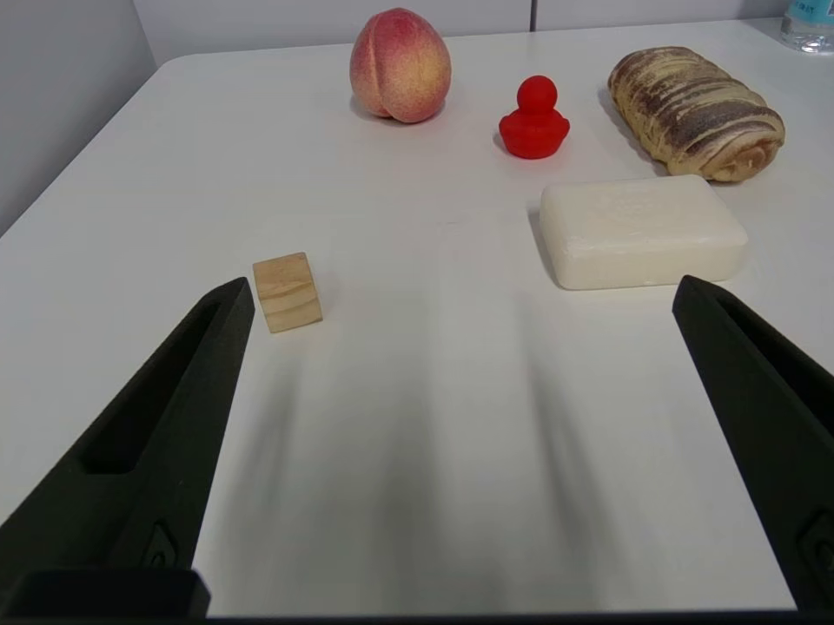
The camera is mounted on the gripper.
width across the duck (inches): 1.4
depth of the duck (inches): 14.1
